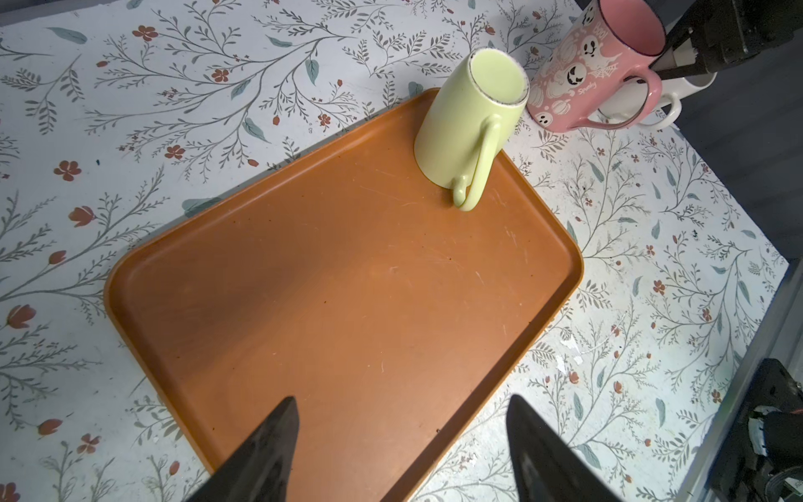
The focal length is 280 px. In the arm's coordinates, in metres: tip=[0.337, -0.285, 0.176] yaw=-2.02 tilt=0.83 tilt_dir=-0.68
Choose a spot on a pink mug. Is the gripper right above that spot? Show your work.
Pink mug: at (612, 44)
Where the gripper would land: (356, 377)
Error right in the picture ~ 0.219 m
Error up in the picture ~ 0.281 m
Picture right, in the arm's axes = (cos(yaw), sin(yaw)) = (cos(-2.02), sin(-2.02)) = (-0.434, -0.901)
Picture up, in the arm's axes = (-sin(yaw), cos(yaw)) = (0.901, -0.434)
Move = error right * picture right + error up * picture up = 0.219 * (-0.434, -0.901) + 0.281 * (0.901, -0.434) = (0.158, -0.319) m
New position = tip + move = (0.337, -0.285) + (0.158, -0.319) = (0.495, -0.604) m
Distance to move = sqrt(0.158**2 + (-0.319)**2) = 0.356 m
Lined up (within 0.02 m)? 0.356 >= 0.02, so no
